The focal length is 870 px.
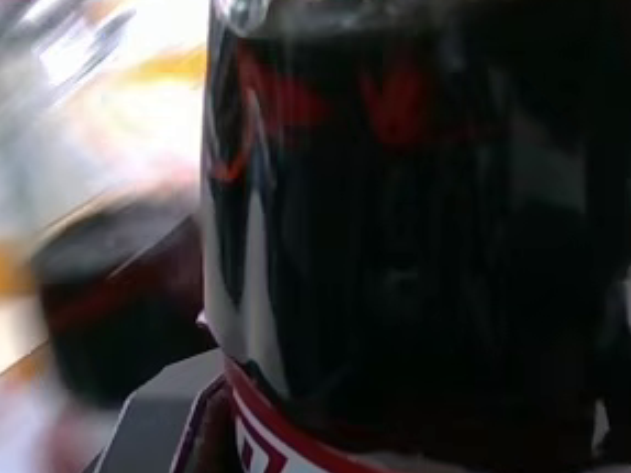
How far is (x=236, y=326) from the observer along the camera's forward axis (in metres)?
0.065

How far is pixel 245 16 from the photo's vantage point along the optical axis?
0.209 ft

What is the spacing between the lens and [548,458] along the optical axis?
0.175 ft

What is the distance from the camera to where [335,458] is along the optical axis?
2.32 inches

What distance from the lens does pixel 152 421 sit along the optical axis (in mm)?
71

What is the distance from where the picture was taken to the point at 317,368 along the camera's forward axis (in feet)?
0.193
